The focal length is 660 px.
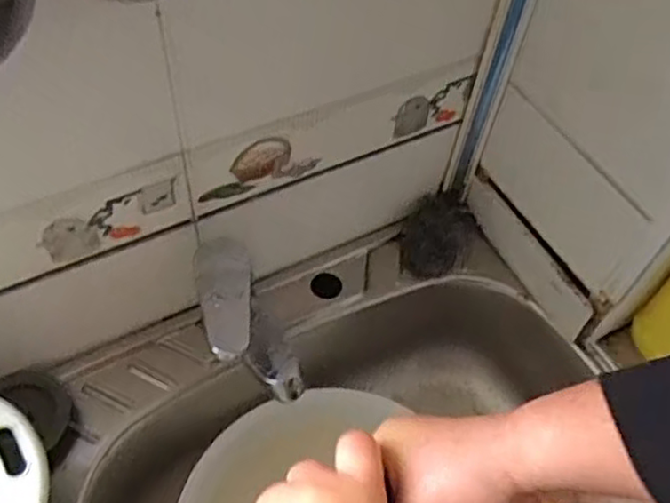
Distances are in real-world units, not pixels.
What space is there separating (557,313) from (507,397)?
0.169 m

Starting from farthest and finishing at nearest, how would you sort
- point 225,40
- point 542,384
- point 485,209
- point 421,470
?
point 542,384, point 485,209, point 225,40, point 421,470

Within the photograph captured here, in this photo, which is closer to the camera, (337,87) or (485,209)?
(337,87)

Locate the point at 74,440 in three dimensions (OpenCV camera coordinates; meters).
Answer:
(-0.220, 0.159, 0.556)

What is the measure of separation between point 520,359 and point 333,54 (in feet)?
1.304

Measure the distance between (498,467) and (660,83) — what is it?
0.310m

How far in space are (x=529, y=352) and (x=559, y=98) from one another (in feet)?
1.053

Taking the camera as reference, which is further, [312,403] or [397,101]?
[312,403]

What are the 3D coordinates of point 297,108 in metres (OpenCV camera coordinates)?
(-0.036, -0.135, 0.625)

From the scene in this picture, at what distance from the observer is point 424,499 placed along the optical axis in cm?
35.2

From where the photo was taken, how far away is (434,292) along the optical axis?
0.723 m

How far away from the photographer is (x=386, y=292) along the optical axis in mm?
666

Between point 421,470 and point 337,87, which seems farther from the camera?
point 337,87

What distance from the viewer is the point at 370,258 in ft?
2.231

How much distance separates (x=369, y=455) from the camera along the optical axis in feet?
1.155

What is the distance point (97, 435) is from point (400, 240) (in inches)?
13.44

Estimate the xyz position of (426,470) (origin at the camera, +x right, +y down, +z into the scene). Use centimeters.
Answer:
(4.9, 11.9, 35.8)

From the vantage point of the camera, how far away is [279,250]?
28.34 inches

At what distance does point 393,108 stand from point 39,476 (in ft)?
1.263

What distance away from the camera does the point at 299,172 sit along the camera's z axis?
561mm

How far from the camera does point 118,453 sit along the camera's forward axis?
555mm

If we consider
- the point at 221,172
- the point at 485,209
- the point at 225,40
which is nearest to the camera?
the point at 221,172

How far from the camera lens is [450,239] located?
0.693m
